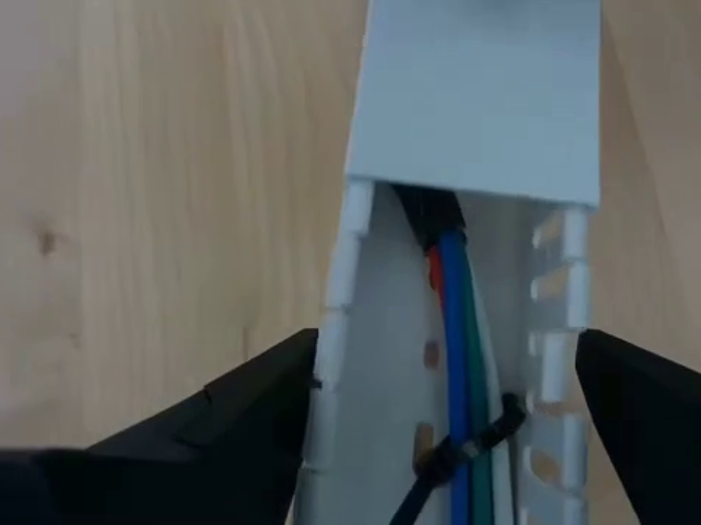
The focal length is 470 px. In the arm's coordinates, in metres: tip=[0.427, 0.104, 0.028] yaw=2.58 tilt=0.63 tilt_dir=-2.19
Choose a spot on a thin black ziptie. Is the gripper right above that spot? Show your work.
Thin black ziptie: at (473, 444)
Going straight down, the gripper lands at: (454, 353)
Error right in the picture ≈ 0.005 m
Error up in the picture ≈ -0.022 m
Picture right, in the arm's axes = (cos(yaw), sin(yaw)) = (cos(2.58), sin(2.58)) = (-0.846, 0.533)
Picture up, in the arm's axes = (-sin(yaw), cos(yaw)) = (-0.533, -0.846)
Move = error right × picture right + error up × picture up = 0.005 × (-0.846, 0.533) + (-0.022) × (-0.533, -0.846) = (0.007, 0.021) m
Goal = tip + move = (0.427, 0.104) + (0.007, 0.021) = (0.434, 0.125) m
Length of the move = √(0.007² + 0.021²) = 0.022 m
Lined up (within 0.02 m)? 0.022 ≥ 0.02, so no
